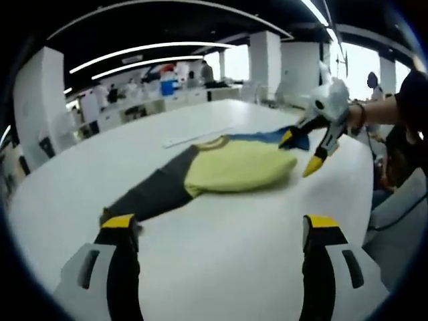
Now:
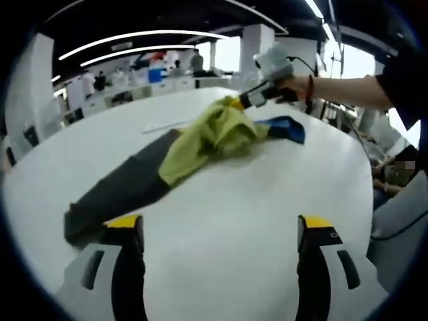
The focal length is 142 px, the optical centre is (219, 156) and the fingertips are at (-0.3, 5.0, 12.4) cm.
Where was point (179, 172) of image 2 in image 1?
[201, 184]
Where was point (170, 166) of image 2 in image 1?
[193, 179]
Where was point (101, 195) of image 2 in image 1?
[131, 203]
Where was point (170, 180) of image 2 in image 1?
[193, 191]
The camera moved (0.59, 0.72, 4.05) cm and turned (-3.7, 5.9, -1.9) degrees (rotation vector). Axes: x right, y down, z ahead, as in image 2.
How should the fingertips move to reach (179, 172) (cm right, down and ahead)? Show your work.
Match in image 1: (201, 184)
Lens distortion: small
Corrected for the turn = (201, 184) rotated by (3.7, -5.9, 1.9) degrees = (185, 174)
Shift in x = 185 − 179 = 6 px, too small to triangulate
Estimated depth ≈ 23.2 cm
Right of the camera ≈ -6.7 cm
Down from the camera ≈ 2.7 cm
Offset = (right, down, depth) − fingertips = (-6.7, 2.7, 23.2) − (-0.3, 5.0, 12.4) = (-6.4, -2.3, 10.8) cm
Is that point where the fingertips would close? no
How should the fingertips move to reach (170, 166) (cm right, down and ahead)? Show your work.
Match in image 1: (193, 179)
Lens distortion: small
Corrected for the turn = (193, 179) rotated by (3.7, -5.9, 1.9) degrees = (177, 169)
Shift in x = 177 − 170 = 7 px, too small to triangulate
Estimated depth ≈ 22.9 cm
Right of the camera ≈ -8.1 cm
Down from the camera ≈ 1.7 cm
Offset = (right, down, depth) − fingertips = (-8.1, 1.7, 22.9) − (-0.3, 5.0, 12.4) = (-7.8, -3.3, 10.5) cm
Is that point where the fingertips would close? no
